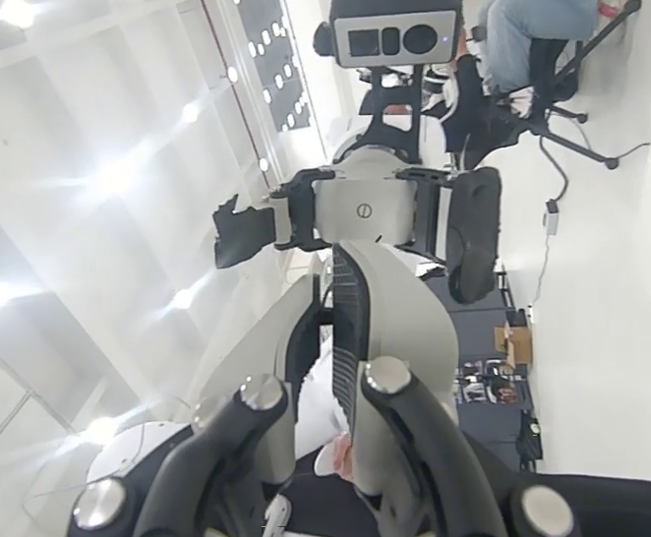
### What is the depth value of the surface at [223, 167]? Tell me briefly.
Roughly 20.7 feet from the viewpoint.

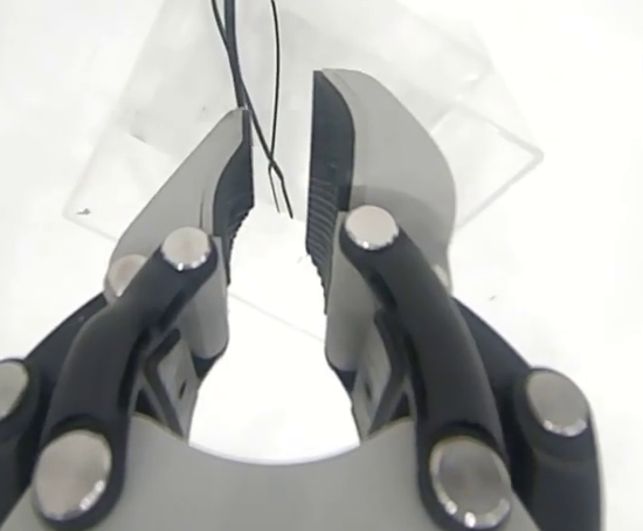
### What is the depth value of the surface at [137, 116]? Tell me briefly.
Roughly 0.6 feet from the viewpoint.

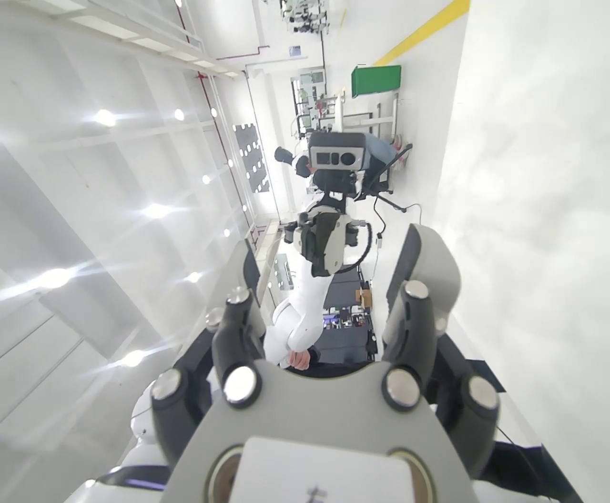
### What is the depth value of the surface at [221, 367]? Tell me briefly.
Roughly 0.2 feet from the viewpoint.

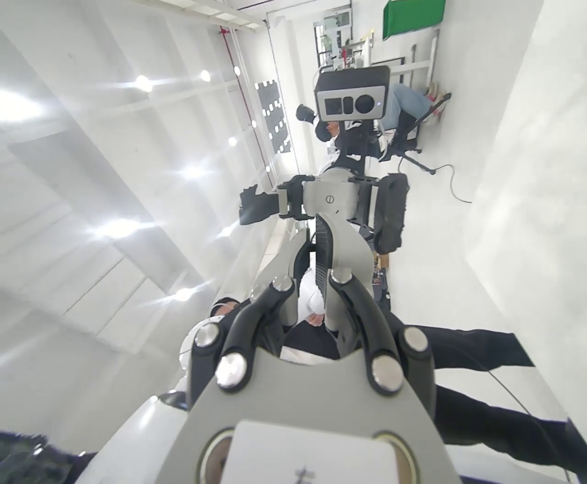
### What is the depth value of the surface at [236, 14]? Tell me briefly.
Roughly 16.3 feet from the viewpoint.

